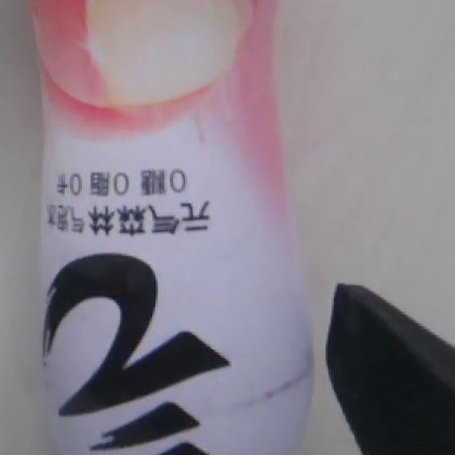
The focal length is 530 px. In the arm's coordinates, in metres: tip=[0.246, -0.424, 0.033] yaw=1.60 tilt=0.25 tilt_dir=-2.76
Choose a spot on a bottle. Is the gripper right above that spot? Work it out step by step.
Bottle: at (178, 337)
Where the gripper would land: (161, 319)
Offset right in the picture: about 0.005 m
Offset up in the picture: about 0.004 m
Picture right, in the arm's axes = (cos(yaw), sin(yaw)) = (cos(1.60), sin(1.60)) = (-0.029, 1.000)
Picture up, in the arm's axes = (-sin(yaw), cos(yaw)) = (-1.000, -0.029)
Move = offset right * picture right + offset up * picture up = 0.005 * (-0.029, 1.000) + 0.004 * (-1.000, -0.029) = (-0.004, 0.005) m
Target = tip + move = (0.246, -0.424) + (-0.004, 0.005) = (0.242, -0.419) m
Length of the move = sqrt((-0.004)^2 + 0.005^2) = 0.006 m
Lined up (within 0.02 m)? 0.006 < 0.02, so yes
